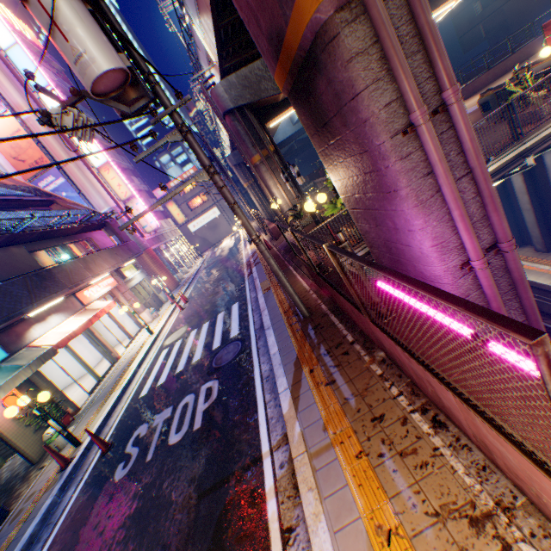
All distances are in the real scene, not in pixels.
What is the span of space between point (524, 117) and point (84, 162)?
2910 centimetres

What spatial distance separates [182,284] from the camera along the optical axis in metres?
26.5

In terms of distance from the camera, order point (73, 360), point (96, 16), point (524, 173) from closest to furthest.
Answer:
point (96, 16) < point (524, 173) < point (73, 360)

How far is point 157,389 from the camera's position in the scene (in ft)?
29.7

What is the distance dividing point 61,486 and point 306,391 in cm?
700

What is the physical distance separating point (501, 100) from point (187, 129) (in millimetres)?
12155

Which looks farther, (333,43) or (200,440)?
(200,440)

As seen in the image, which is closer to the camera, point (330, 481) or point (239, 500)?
point (330, 481)

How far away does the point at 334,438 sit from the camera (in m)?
3.72

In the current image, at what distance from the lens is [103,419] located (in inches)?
354

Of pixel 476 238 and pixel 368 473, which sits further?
pixel 476 238

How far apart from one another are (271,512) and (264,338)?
4.41 meters

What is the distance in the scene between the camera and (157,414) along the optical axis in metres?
7.61

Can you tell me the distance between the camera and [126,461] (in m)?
6.54

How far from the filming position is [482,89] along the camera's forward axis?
22469mm

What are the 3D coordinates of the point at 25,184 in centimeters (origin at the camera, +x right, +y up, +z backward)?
(-1760, 639, -1939)

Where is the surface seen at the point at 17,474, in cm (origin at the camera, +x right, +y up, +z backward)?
(-856, -662, -915)

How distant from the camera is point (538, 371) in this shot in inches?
40.4

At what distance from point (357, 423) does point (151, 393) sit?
7717 mm

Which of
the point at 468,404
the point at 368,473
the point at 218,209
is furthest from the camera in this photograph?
the point at 218,209

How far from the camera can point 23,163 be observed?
2170 cm

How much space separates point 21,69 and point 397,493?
34.9 m

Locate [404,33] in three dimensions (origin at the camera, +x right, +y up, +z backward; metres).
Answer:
(1.82, 3.43, -3.90)
